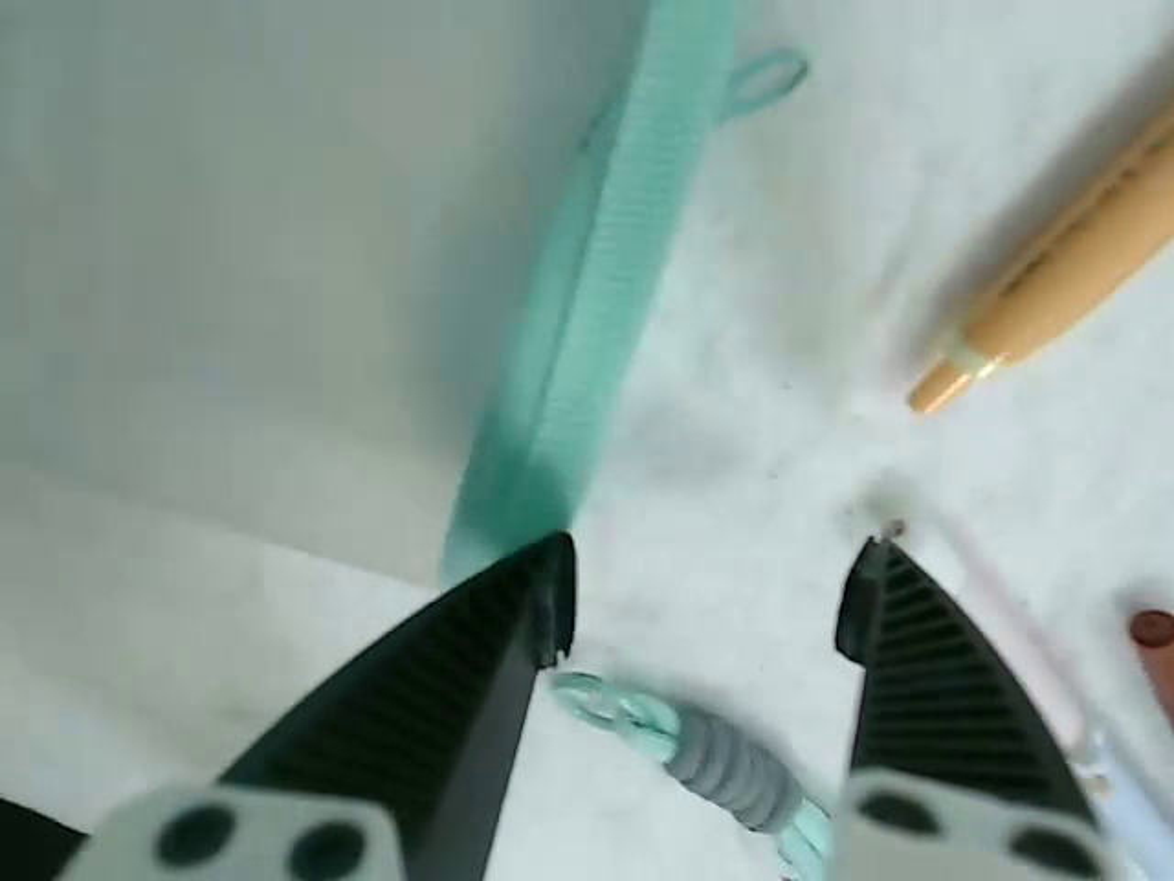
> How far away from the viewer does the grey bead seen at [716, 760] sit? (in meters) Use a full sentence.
The grey bead seen at [716, 760] has a depth from the camera of 0.186m.
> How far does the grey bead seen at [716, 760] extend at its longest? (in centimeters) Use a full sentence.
Judging from the image, the grey bead seen at [716, 760] is about 3.3cm long.
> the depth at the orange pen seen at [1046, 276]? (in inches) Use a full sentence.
From where the picture was taken, the orange pen seen at [1046, 276] is about 4.7in away.
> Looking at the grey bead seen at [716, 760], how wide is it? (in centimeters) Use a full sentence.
To fit around the grey bead seen at [716, 760], the fingers should spread 1.7cm.
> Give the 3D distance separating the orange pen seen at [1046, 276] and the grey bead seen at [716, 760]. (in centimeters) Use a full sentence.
The actual distance between the orange pen seen at [1046, 276] and the grey bead seen at [716, 760] is close to 12.3cm.
